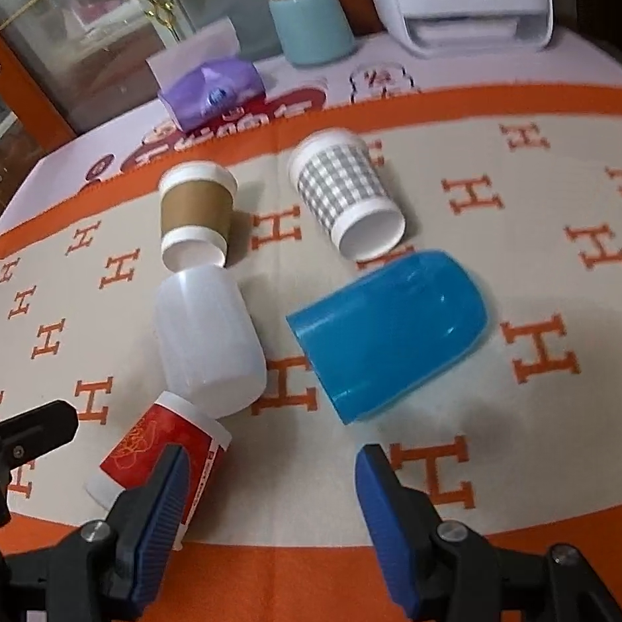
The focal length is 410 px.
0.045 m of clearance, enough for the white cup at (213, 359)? no
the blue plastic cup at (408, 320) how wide 0.067 m
